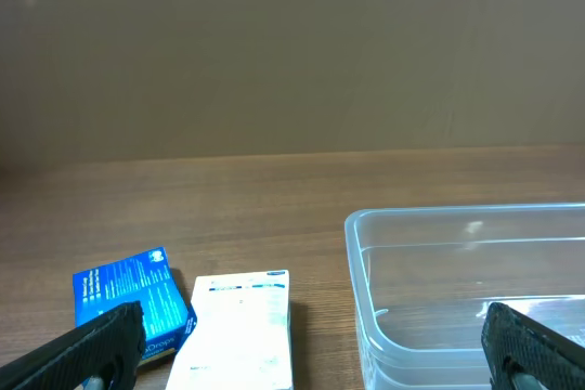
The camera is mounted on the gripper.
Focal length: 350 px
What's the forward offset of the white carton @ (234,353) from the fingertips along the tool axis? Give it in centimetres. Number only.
9.3

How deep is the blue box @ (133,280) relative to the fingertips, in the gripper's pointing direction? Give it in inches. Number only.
6.9

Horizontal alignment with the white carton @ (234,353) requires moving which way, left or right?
left

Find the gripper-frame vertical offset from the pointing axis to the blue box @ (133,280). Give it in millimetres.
down 132

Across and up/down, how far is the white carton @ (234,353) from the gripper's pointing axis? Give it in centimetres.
left 5.4; down 12.5

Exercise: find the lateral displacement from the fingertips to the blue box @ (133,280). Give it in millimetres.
left 162

